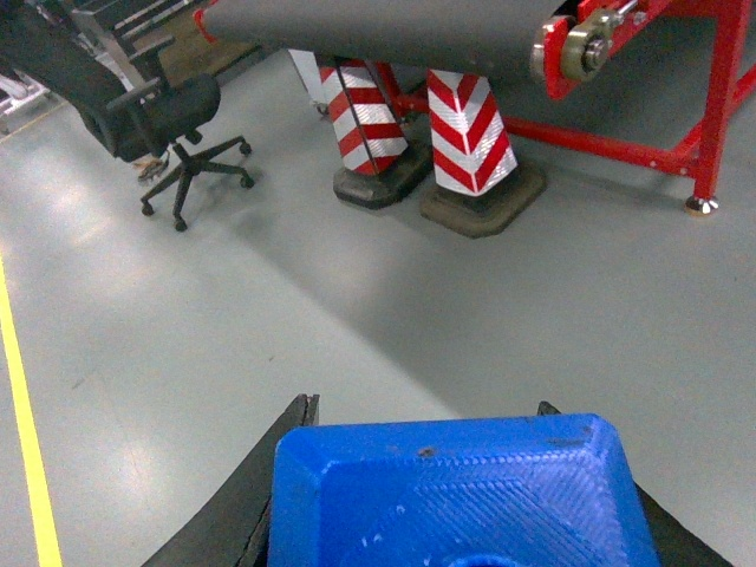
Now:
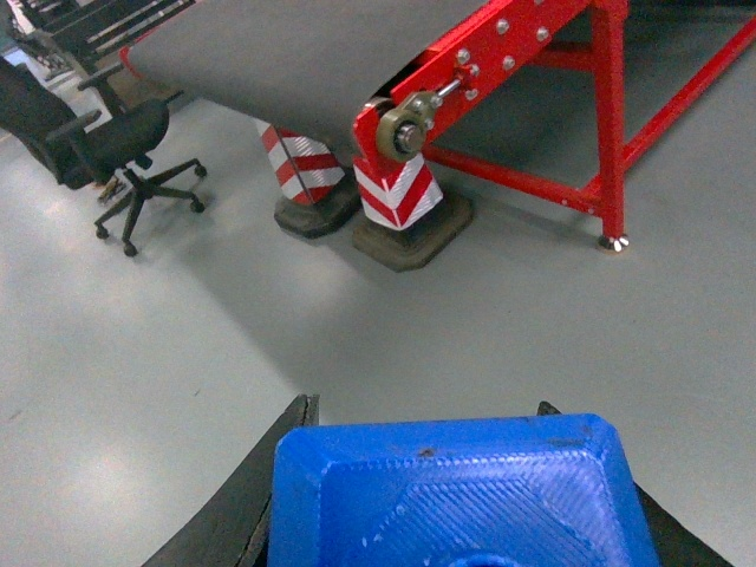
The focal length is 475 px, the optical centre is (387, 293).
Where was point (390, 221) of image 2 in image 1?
[466, 186]
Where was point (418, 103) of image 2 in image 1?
[604, 19]
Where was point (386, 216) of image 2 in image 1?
[462, 181]
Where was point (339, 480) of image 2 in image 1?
on the gripper
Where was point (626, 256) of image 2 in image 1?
[716, 218]
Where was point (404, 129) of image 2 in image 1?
[594, 44]
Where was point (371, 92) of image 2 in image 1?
[550, 11]
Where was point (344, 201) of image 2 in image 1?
[408, 171]
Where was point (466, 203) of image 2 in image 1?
[538, 173]
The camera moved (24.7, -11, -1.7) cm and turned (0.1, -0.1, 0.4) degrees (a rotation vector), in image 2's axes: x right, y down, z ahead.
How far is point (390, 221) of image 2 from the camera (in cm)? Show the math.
Same point in image 1: (466, 186)
Lens distortion: small
With the camera's turn undone = (466, 186) rotated by (-0.1, 0.1, -0.4) degrees = (466, 186)
Disparity in x = 466 - 390 = 76 px
Pixels from centre = 466 - 387 = 79 px
Depth = (focal length * move right - pixels from centre * move ahead) / disparity = (475 * 24.7 - 79 * (-1.7)) / 76 = (11732.5 - (-134.3)) / 76 = 11866.8 / 76 = 156.1 cm
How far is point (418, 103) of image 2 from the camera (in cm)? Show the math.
Same point in image 1: (604, 19)
Lens distortion: small
With the camera's turn undone = (604, 19) rotated by (-0.1, 0.1, -0.4) degrees = (603, 18)
Disparity in x = 603 - 418 = 185 px
Pixels from centre = 603 - 387 = 216 px
Depth = (focal length * move right - pixels from centre * move ahead) / disparity = (475 * 24.7 - 216 * (-1.7)) / 185 = (11732.5 - (-367.2)) / 185 = 12099.7 / 185 = 65.4 cm
